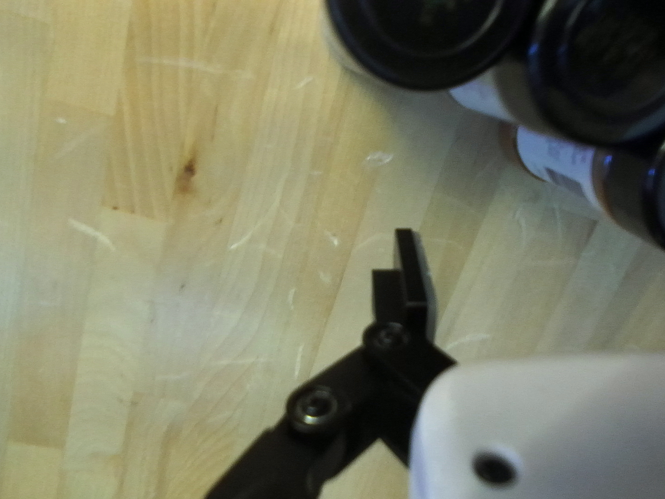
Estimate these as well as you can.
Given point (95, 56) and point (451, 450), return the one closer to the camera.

Point (451, 450) is in front.

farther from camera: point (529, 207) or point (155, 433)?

Point (155, 433) is further away.

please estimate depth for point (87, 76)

Estimated at 20.4 centimetres.

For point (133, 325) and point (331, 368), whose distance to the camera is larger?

It would be point (133, 325).

